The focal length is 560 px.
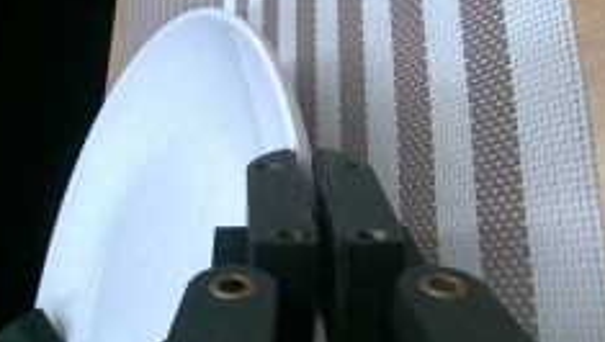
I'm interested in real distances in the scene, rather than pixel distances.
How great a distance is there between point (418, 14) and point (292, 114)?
0.057m

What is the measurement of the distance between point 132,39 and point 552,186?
311 millimetres

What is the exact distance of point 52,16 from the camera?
3.101ft

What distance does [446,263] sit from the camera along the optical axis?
5.14 inches

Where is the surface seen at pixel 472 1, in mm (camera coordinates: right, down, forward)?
(40, -41, 137)

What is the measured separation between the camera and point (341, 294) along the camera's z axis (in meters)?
0.077

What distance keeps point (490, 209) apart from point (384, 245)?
5.7cm

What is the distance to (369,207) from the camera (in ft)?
0.278

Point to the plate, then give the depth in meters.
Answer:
(166, 176), 0.212 meters

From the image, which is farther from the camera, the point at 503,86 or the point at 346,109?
the point at 346,109

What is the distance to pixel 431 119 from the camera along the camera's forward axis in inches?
5.56

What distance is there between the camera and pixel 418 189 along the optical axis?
141mm

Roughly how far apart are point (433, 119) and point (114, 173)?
0.143m

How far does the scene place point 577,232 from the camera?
0.355ft

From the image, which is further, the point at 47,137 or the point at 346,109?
the point at 47,137

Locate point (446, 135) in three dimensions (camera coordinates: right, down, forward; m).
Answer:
(0.034, -0.009, 0.137)

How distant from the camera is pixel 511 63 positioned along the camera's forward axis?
12.5 centimetres

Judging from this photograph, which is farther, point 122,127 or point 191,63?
point 122,127
